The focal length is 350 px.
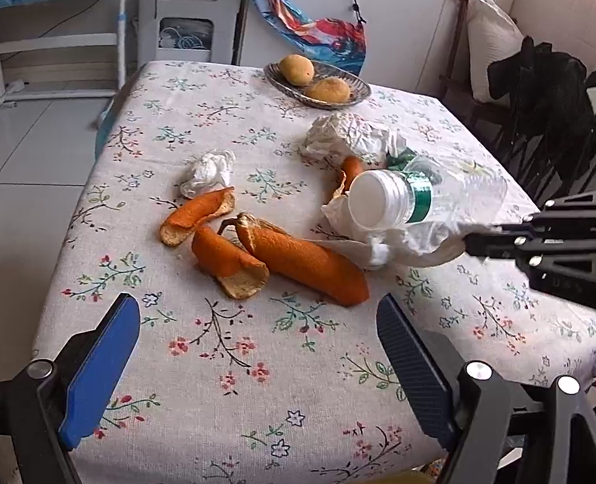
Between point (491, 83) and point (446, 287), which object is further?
point (491, 83)

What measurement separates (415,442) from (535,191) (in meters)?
1.295

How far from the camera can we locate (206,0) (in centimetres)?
98.6

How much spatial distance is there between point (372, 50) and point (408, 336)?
143.4 cm

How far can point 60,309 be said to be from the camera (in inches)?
6.49

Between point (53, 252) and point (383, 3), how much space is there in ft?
4.555

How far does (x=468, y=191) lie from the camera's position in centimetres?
23.6

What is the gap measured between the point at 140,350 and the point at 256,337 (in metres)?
0.064

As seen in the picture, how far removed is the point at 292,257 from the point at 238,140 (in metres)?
0.172

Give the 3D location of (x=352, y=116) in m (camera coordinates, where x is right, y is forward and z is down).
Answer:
(0.055, 0.327, -0.121)

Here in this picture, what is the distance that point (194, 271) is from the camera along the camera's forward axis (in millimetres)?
214

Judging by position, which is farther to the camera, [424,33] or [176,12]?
[424,33]

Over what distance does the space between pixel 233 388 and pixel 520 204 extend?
0.393m

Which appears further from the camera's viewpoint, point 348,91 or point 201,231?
point 348,91

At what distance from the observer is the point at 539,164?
3.493 ft

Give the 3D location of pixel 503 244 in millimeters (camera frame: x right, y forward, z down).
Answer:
(139, 209, 5)

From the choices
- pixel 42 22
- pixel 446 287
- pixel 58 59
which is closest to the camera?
pixel 446 287

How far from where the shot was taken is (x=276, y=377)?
0.583 ft

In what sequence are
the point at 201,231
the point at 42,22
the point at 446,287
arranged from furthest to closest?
the point at 42,22 → the point at 446,287 → the point at 201,231

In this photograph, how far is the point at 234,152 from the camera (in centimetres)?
31.9

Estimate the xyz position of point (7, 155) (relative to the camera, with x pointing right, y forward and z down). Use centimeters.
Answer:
(-93.8, 83.3, -25.9)

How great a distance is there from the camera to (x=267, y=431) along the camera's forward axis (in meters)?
0.155

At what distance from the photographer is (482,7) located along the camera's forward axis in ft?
3.523
